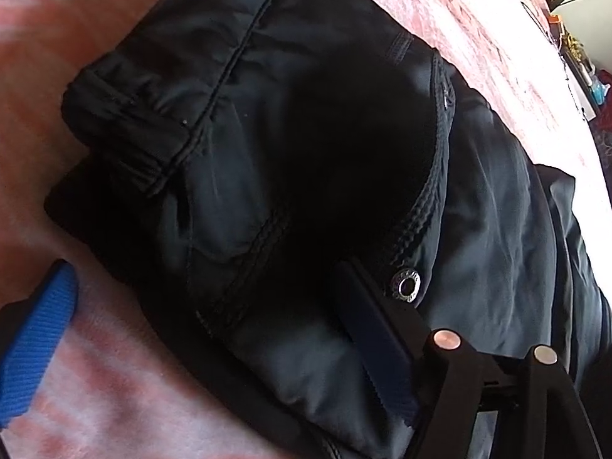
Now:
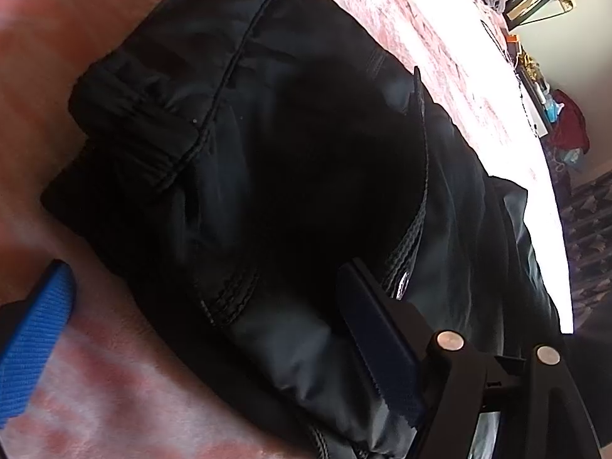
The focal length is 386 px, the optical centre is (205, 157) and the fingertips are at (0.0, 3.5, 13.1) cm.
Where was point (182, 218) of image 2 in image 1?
[174, 223]
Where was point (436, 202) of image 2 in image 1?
[471, 196]
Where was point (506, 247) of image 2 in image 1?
[553, 241]
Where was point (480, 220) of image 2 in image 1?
[524, 212]
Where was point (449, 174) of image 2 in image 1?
[487, 165]
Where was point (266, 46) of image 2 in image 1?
[274, 37]
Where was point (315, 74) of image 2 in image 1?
[331, 65]
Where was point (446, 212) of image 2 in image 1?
[484, 206]
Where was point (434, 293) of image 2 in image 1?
[470, 294]
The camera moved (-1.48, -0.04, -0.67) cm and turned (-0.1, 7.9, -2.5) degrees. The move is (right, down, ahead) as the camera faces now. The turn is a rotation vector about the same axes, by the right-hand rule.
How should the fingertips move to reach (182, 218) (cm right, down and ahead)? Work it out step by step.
Match in image 1: (174, 223)
Lens distortion: small
Without the rotation = (174, 223) rotated by (0.1, -7.9, 2.5) degrees = (117, 221)
Shift in x = 117 − 182 = -65 px
Pixels from centre = 117 − 205 = -88 px
Depth = (focal length × move right − pixels from centre × move ahead) / shift = (386 × (-1.48) − (-88) × (-0.67)) / (-65) = (-571.28 − 58.96) / (-65) = -630.24 / (-65) = 9.7 cm
Right of the camera = (x − centre x) × depth / focal length = (182 − 205) × 9.7 / 386 = -0.6 cm
Down from the camera = (y − centre y) × depth / focal length = (218 − 157) × 9.7 / 386 = 1.5 cm
Offset = (right, down, depth) − fingertips = (-0.6, 1.5, 9.7) − (0.0, 3.5, 13.1) = (-0.6, -2.0, -3.4) cm
Is that point where the fingertips would close? no
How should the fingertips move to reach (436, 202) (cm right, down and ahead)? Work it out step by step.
Match in image 1: (471, 196)
Lens distortion: too large to triangulate
Depth ≈ 15.5 cm
Right of the camera ≈ 10.7 cm
Down from the camera ≈ 2.1 cm
Offset = (right, down, depth) − fingertips = (10.7, 2.1, 15.5) − (0.0, 3.5, 13.1) = (10.7, -1.4, 2.4) cm
Is that point where the fingertips would close? no
